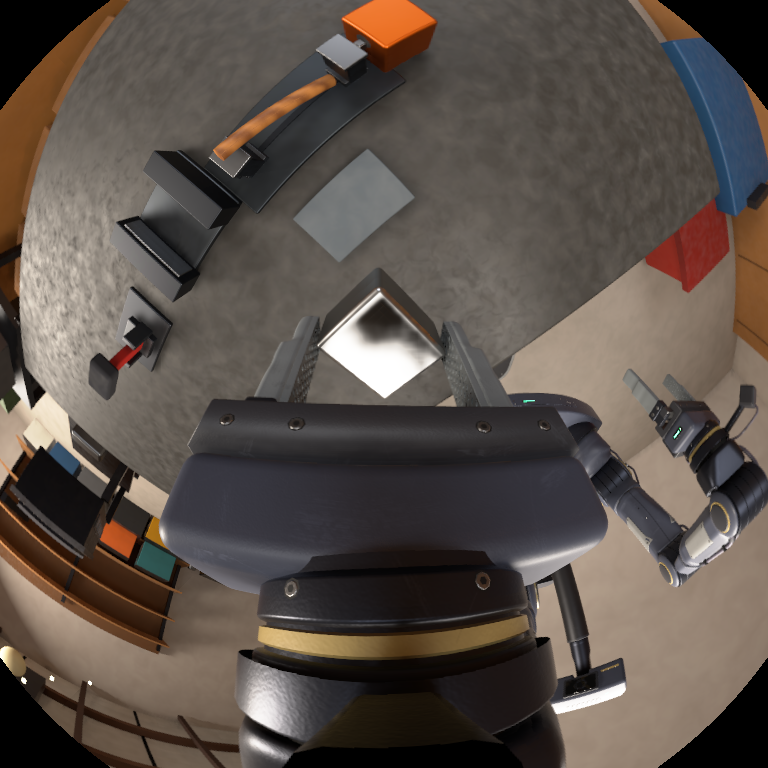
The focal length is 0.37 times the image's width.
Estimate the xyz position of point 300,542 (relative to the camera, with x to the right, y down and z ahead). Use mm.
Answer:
(-16, 30, 46)

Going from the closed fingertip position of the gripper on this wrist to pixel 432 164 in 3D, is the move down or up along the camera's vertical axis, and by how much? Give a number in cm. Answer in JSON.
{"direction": "up", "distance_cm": 34.3}

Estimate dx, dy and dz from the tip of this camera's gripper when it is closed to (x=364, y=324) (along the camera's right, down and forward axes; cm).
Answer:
(-0.7, 0.1, -2.9)

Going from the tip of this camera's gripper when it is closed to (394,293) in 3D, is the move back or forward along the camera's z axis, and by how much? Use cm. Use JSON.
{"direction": "back", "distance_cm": 2.8}

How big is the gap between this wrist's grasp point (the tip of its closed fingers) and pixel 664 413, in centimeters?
34.3

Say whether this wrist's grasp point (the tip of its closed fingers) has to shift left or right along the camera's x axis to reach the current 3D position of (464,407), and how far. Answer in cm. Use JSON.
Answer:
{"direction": "right", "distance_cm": 2.5}

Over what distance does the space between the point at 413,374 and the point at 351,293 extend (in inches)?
2.20

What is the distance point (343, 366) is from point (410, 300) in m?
0.053

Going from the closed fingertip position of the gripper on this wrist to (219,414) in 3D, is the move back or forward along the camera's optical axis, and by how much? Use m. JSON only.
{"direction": "back", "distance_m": 0.090}

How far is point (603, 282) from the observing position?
1.594 ft

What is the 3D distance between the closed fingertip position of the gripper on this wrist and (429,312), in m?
0.415

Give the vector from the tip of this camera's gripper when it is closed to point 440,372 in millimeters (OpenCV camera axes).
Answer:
(130, 3, 477)

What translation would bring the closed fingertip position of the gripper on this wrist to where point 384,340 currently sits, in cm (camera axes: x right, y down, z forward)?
(0.2, 0.8, -2.4)

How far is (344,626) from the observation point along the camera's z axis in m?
0.031

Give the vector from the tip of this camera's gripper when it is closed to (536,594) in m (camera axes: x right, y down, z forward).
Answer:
(0.156, 0.242, 0.041)

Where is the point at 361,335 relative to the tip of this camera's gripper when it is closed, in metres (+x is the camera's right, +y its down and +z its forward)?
(-0.009, 0.006, -0.026)

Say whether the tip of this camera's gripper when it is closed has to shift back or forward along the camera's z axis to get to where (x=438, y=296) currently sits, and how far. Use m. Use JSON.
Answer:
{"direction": "forward", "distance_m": 0.368}

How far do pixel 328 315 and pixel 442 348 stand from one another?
0.068m

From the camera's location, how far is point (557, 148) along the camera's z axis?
1.078 feet

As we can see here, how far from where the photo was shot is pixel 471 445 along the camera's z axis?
69 millimetres
